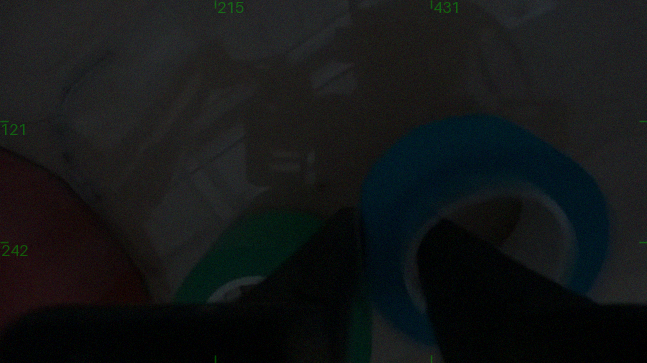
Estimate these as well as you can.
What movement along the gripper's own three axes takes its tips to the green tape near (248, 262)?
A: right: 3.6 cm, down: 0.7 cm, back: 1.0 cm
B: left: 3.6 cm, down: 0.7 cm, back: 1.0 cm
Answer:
B
